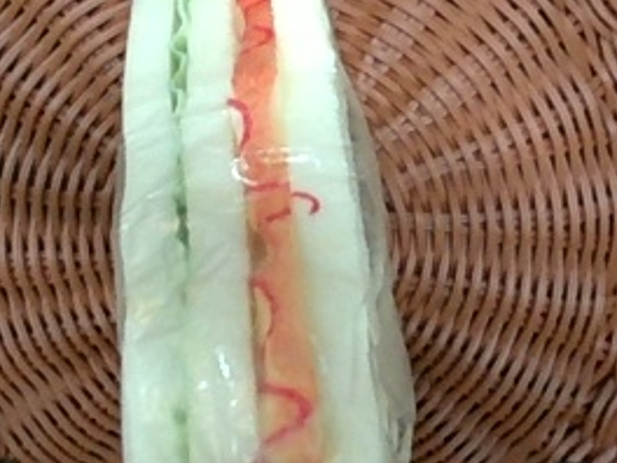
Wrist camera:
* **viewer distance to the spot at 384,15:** 9.9 in
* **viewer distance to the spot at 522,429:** 10.8 in
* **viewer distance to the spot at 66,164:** 10.5 in
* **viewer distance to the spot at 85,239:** 10.7 in
